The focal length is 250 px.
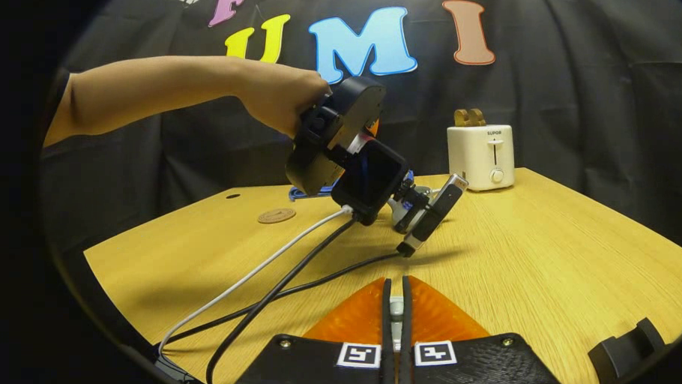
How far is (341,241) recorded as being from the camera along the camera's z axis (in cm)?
37.6

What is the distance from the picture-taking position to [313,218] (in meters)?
0.510

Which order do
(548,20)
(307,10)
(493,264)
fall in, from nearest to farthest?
(493,264), (548,20), (307,10)

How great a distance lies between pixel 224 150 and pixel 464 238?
88.1 centimetres

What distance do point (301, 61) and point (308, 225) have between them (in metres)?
0.610

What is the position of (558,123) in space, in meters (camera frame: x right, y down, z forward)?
(0.648, -0.231, 0.473)

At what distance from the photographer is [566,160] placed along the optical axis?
482mm

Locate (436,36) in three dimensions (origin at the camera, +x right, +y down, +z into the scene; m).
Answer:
(0.272, -0.559, 0.562)

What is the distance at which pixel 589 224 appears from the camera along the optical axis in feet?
0.688

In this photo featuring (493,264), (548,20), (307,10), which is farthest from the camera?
(307,10)

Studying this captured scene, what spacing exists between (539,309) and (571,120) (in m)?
0.692

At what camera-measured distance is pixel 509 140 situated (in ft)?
1.355

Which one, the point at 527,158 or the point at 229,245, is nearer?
the point at 229,245

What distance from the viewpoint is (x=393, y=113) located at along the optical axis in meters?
0.679

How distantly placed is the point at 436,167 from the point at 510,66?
477mm

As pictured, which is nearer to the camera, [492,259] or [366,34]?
[492,259]

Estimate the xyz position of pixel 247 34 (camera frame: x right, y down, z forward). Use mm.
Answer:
(-422, -677, 703)

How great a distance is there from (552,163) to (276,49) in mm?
1041

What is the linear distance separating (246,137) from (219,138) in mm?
125

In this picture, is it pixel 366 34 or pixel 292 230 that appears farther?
pixel 366 34

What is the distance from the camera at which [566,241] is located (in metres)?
0.203

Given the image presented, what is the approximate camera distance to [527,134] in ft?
1.871

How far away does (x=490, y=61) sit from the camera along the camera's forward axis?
54.5 cm
